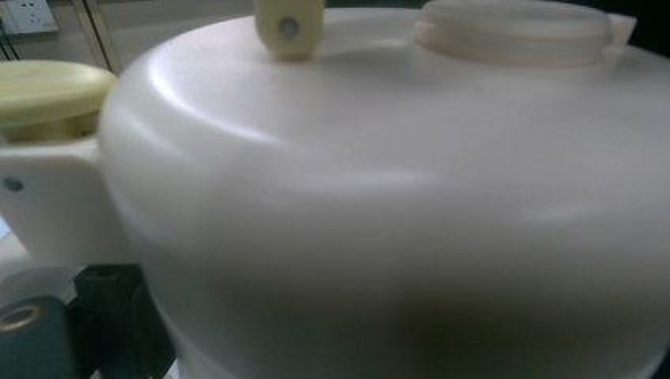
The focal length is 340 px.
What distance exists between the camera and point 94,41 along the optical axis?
1.07m

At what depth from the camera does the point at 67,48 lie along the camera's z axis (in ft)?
3.40

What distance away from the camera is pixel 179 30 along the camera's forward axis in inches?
47.18

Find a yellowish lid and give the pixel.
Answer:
(48, 90)

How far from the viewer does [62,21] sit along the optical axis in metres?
1.00

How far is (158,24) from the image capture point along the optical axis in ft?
3.79
